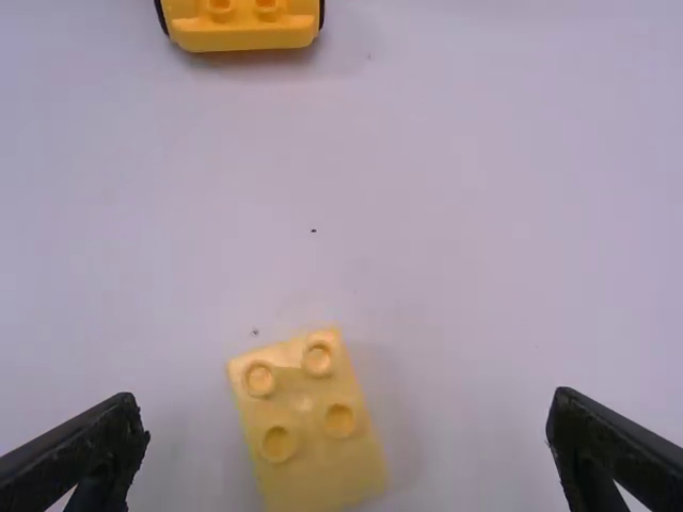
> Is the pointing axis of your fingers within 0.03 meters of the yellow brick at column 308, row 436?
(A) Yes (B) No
(A)
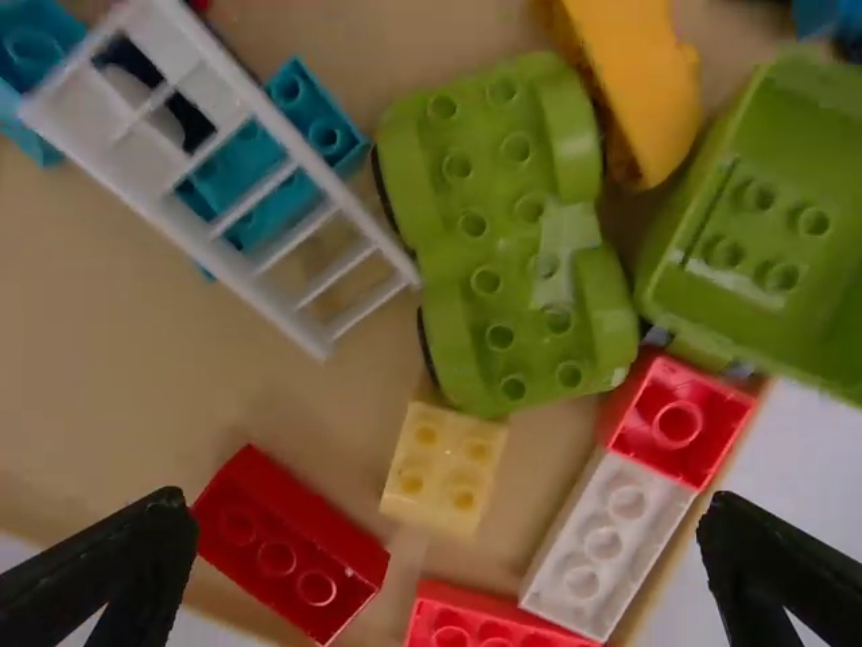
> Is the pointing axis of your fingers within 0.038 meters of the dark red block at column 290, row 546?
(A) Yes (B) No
(B)
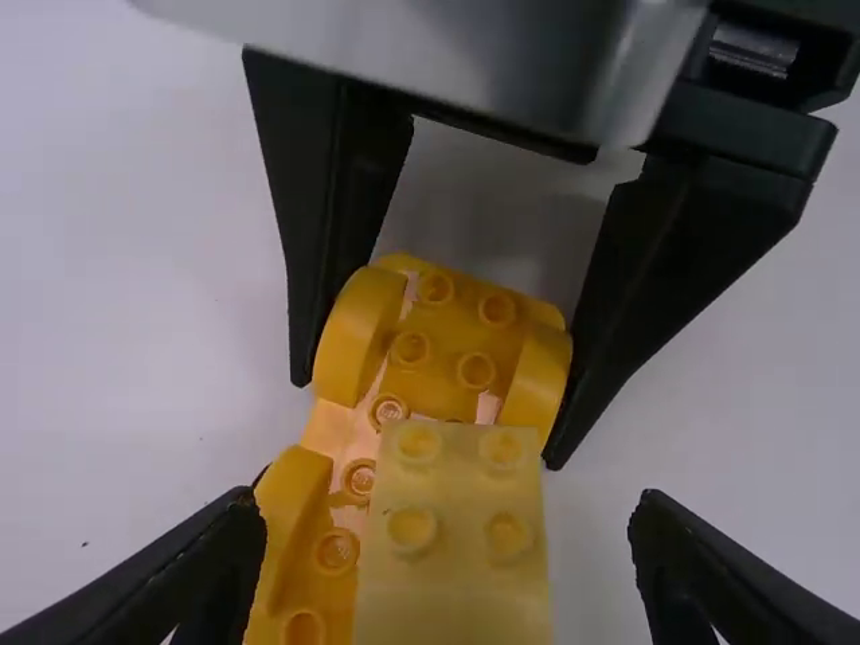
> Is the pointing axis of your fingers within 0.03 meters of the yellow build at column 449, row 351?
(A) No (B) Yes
(B)
